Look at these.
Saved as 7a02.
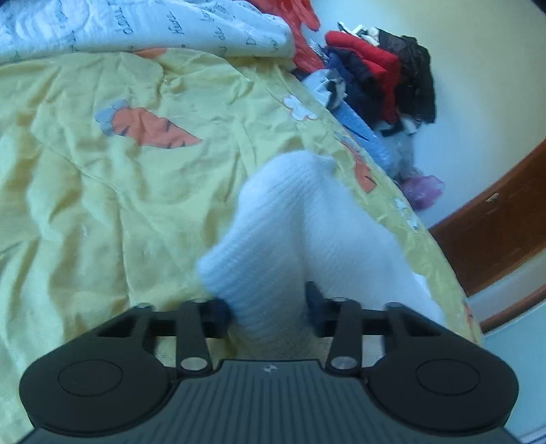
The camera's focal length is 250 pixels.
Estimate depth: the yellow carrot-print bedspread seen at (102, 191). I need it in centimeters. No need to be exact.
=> 13
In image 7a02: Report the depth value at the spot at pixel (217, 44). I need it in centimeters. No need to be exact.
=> 28
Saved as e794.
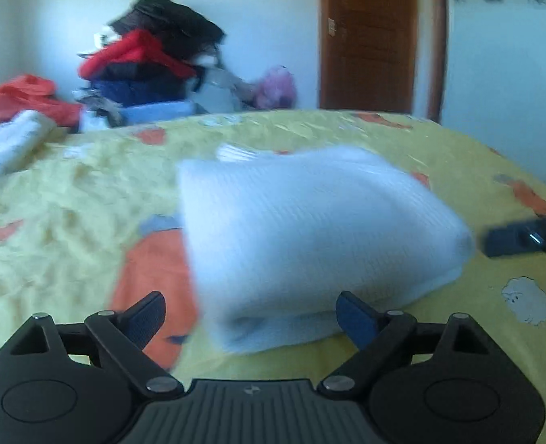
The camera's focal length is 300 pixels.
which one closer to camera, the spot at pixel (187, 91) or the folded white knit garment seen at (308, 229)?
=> folded white knit garment seen at (308, 229)
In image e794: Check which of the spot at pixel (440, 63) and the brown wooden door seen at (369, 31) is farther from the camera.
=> brown wooden door seen at (369, 31)
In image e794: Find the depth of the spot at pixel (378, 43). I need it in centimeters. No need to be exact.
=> 210
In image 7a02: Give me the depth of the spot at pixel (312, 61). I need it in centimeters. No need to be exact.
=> 62
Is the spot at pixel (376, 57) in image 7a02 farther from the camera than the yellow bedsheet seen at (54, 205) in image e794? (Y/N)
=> Y.
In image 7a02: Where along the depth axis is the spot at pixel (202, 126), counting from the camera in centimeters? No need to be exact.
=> 22
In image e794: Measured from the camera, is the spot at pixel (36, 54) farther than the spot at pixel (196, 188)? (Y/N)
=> Y.
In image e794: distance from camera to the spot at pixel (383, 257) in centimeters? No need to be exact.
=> 19
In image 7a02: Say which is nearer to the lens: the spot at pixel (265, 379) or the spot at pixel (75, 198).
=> spot at pixel (265, 379)
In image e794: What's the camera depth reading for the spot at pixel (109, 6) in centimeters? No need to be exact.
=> 166
